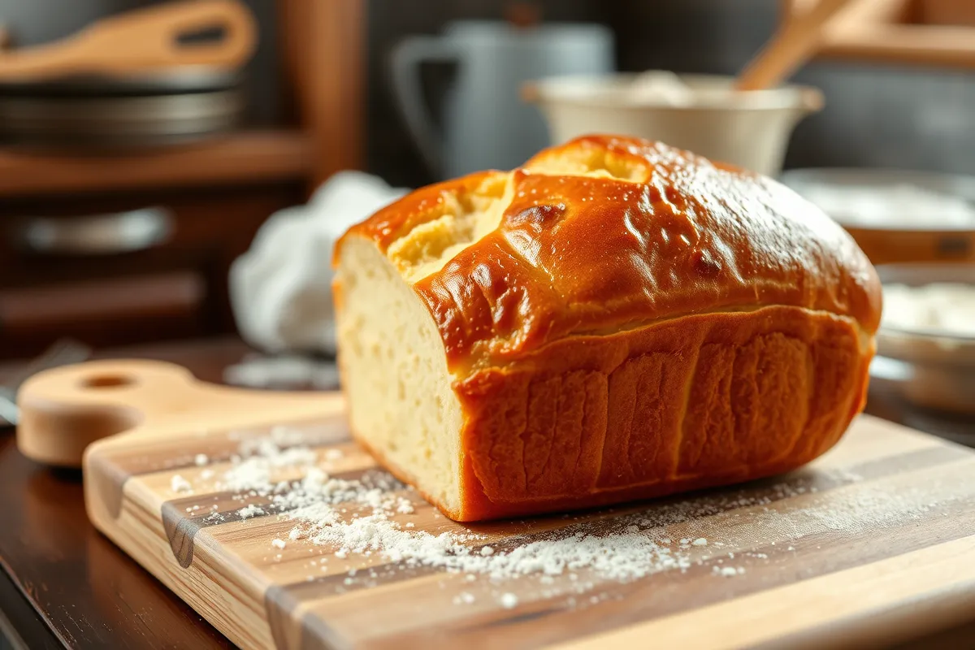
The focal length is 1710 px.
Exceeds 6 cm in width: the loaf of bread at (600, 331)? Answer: yes
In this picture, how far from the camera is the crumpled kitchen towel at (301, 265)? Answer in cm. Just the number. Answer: 80.2
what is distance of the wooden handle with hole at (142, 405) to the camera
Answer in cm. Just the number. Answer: 69.6
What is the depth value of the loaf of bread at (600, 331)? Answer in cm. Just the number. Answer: 57.2
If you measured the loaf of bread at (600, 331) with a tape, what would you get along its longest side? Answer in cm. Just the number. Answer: 18.6
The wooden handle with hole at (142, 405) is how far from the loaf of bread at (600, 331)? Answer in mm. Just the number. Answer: 219
